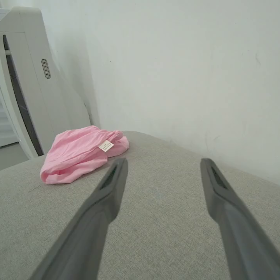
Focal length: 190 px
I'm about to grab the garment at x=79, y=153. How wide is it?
about 7.1 in

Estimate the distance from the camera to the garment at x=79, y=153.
about 15.7 in

